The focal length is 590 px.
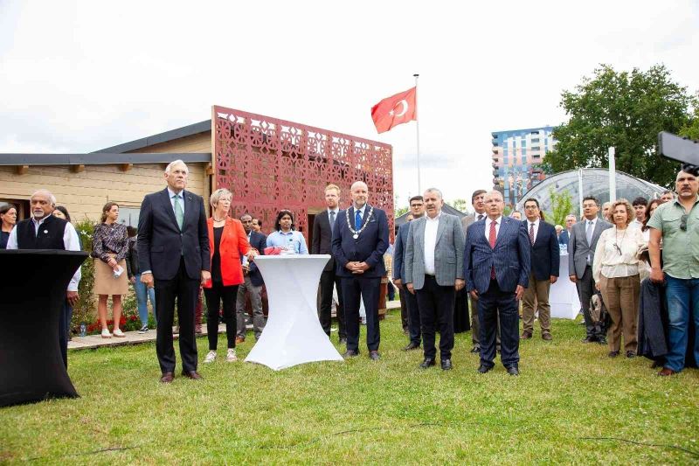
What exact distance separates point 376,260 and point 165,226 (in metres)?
2.46

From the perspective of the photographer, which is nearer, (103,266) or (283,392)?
(283,392)

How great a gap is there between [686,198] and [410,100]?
1156cm

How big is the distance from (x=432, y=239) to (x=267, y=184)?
6.19m

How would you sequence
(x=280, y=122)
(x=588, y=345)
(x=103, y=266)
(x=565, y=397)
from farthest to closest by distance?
(x=280, y=122), (x=103, y=266), (x=588, y=345), (x=565, y=397)

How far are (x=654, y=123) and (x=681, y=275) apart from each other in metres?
37.6

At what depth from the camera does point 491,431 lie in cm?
395

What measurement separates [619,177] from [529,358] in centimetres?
2048

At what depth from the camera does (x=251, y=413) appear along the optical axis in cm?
450

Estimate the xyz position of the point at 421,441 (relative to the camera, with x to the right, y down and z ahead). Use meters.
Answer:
(0.45, 1.30, 3.73)

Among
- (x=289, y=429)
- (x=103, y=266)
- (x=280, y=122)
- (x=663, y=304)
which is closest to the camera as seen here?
(x=289, y=429)

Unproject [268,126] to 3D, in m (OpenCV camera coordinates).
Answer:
(-1.64, -2.16, 12.08)

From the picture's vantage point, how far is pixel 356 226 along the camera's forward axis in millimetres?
7156

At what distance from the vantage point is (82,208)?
1052 centimetres

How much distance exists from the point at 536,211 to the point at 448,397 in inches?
183

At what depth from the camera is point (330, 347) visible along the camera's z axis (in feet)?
22.6

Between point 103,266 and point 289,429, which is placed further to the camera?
point 103,266

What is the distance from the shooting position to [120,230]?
926 centimetres

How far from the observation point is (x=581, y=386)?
530 centimetres

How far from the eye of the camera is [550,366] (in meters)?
6.33

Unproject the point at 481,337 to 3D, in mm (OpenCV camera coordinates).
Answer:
(1388, 1090, 6238)

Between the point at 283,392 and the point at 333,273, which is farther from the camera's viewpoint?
the point at 333,273

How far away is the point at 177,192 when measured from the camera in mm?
5973
